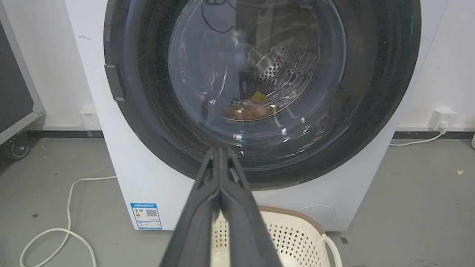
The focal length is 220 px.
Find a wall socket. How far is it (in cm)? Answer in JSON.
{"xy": [88, 113], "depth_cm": 104.5}
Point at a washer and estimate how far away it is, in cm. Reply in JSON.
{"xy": [268, 69], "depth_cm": 42.5}
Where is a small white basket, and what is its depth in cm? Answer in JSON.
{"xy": [300, 239], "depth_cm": 54.7}
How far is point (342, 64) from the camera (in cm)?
38.9
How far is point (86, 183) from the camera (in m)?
0.851
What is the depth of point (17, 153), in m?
0.977
